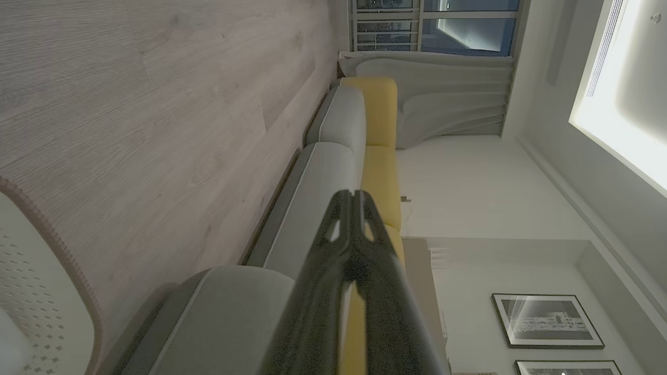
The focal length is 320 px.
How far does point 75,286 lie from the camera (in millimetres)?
407

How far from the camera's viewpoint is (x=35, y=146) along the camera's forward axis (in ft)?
1.568

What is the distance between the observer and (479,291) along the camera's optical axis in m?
2.401

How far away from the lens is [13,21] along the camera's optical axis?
1.395 ft

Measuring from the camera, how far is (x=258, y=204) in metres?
1.354

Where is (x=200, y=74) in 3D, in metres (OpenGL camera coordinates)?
(-0.369, 0.315, -0.890)

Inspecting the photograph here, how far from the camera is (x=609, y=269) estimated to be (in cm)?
221.3

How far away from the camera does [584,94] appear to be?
2.782 meters

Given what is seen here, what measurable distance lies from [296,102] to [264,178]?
2.142 ft

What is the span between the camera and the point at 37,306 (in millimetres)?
405

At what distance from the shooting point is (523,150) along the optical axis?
3633 mm

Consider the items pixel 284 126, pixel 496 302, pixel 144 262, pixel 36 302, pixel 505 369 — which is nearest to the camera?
pixel 36 302

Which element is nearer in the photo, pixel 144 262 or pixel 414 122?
pixel 144 262

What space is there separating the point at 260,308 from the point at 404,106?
3.328m

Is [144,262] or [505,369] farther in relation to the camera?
[505,369]

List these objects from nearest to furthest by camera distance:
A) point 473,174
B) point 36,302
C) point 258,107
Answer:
point 36,302 < point 258,107 < point 473,174

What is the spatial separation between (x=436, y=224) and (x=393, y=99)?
4.065ft

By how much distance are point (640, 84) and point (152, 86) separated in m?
3.475

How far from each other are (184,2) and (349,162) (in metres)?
1.124

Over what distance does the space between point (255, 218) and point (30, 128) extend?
896 mm

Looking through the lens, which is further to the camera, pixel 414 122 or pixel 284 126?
pixel 414 122

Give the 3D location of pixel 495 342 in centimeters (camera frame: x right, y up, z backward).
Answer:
(106.8, -102.7, -208.6)

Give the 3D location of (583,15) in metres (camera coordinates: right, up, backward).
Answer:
(2.551, 1.746, -2.849)
